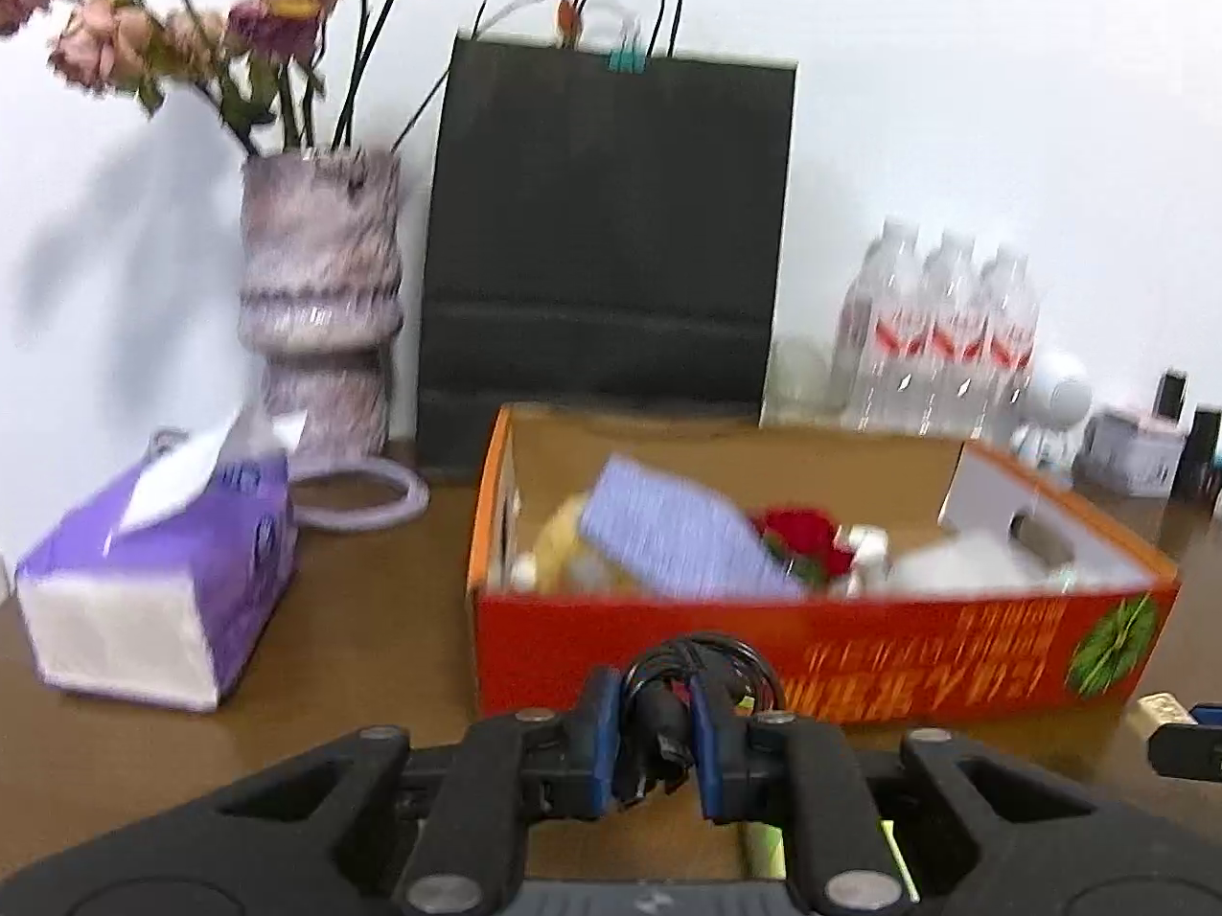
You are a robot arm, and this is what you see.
Prompt: After a pan to centre the red flower at 796,533 that stops halfway, on which side of centre does the red flower at 796,533 remain, right or left?
Response: right

Prompt: Trimming one side off the image so that the part of the orange cardboard box at 956,658 is cut out, which side goes, the right or left?
Response: right

